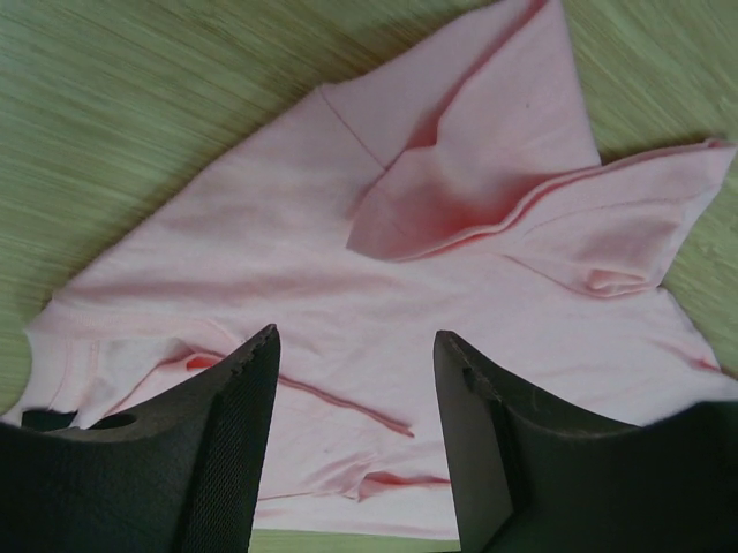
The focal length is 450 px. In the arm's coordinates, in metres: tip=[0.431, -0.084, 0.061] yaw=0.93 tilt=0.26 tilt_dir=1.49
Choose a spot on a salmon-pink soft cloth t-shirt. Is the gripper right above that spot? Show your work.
Salmon-pink soft cloth t-shirt: pixel (434, 192)
Where the gripper would land: (335, 250)
Offset right in the image ≈ 0.038 m
Offset up in the image ≈ 0.024 m
Image right, in the arm's axes = (cos(yaw), sin(yaw)) = (cos(0.93), sin(0.93)) = (0.598, 0.802)
Image up, in the arm's axes = (-sin(yaw), cos(yaw)) = (-0.802, 0.598)
Move = offset right · image right + offset up · image up = 0.038 · (0.598, 0.802) + 0.024 · (-0.802, 0.598) = (0.003, 0.045) m
Target = tip + move = (0.431, -0.084) + (0.003, 0.045) = (0.434, -0.039) m
Length of the move = √(0.003² + 0.045²) = 0.045 m
Lined up (within 0.02 m)? 0.045 ≥ 0.02, so no
